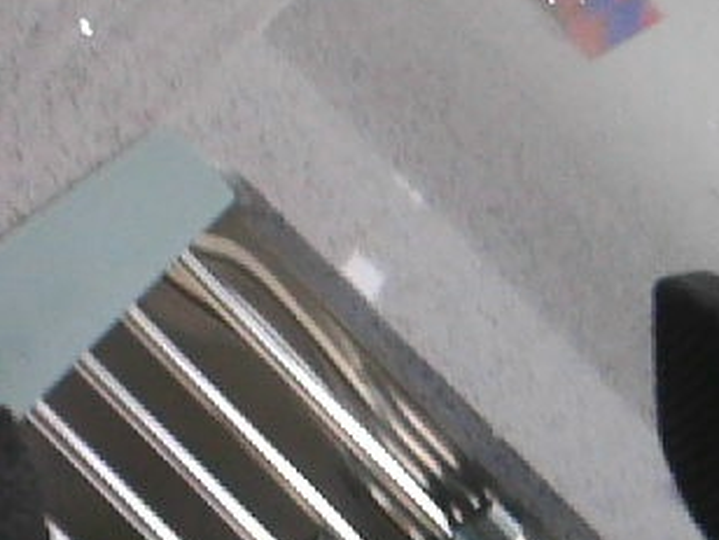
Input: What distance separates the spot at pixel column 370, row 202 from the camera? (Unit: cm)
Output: The depth is 46.4cm.
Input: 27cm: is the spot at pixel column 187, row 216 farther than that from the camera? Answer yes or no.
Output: Yes.
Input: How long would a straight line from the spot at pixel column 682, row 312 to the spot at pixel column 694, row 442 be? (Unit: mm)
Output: Approximately 13mm.
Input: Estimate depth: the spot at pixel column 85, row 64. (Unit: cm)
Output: Its depth is about 36.3cm.
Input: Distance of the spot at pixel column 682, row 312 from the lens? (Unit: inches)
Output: It's about 4.5in away.
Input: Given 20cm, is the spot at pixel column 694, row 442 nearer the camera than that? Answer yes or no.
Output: Yes.
